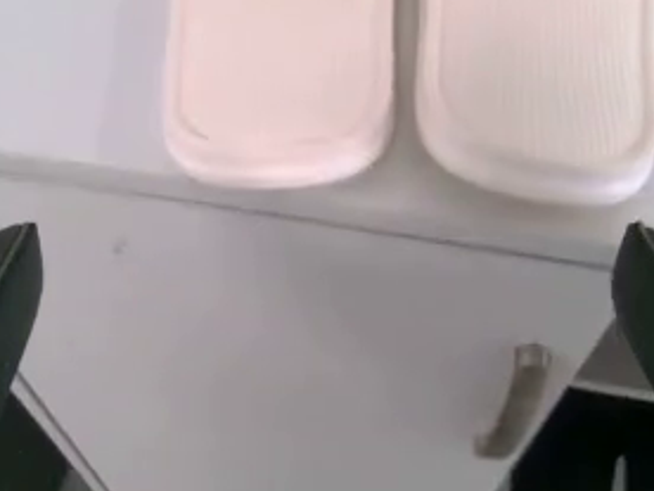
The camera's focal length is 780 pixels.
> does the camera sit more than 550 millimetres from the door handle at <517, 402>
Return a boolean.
False
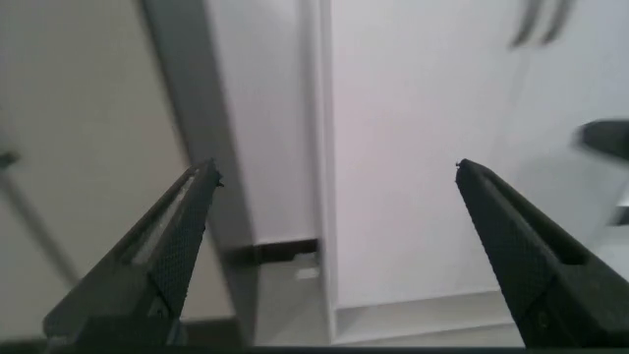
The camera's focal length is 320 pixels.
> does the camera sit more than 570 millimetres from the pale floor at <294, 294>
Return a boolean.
True
